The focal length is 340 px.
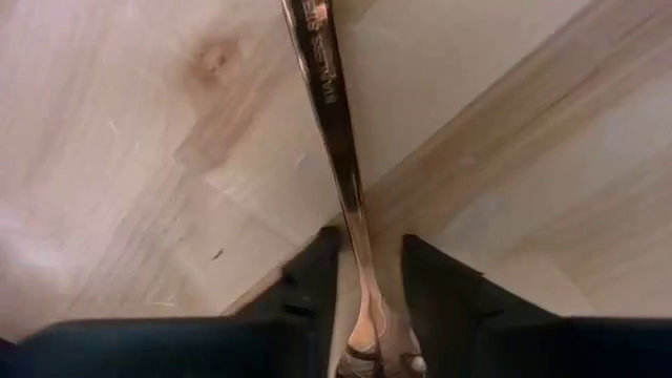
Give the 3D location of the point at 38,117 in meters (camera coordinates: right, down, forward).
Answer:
(-0.077, -0.019, 0.087)

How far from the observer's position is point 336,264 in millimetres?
100

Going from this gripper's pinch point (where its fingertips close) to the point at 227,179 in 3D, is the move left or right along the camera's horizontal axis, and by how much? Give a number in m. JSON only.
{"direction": "left", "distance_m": 0.041}

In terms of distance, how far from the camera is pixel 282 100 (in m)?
0.08

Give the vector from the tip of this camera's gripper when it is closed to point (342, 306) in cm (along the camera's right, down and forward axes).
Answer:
(-0.9, 1.7, -0.1)

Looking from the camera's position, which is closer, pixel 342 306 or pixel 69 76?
pixel 69 76

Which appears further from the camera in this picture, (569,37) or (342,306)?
(342,306)

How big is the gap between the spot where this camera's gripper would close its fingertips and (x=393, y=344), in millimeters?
32

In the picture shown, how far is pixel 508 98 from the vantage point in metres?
0.08

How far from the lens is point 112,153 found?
3.59 inches

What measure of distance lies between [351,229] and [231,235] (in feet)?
0.12

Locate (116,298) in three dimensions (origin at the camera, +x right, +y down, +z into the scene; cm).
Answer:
(-8.0, 3.8, 12.1)

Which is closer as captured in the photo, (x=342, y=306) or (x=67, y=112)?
(x=67, y=112)

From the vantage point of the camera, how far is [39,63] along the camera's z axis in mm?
80

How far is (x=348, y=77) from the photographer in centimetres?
7.7

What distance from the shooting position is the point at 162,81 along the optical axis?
8.1cm

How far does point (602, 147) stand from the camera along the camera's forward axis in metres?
0.09

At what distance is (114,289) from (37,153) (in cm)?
5.2

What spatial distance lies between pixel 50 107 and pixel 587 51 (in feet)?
0.42

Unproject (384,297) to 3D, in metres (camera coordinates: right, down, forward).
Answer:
(0.015, 0.033, 0.107)

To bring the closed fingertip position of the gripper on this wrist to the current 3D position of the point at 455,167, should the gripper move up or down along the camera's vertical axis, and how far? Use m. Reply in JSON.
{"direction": "up", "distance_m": 0.026}

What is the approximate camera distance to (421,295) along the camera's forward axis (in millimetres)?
85

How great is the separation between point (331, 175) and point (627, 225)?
0.289ft
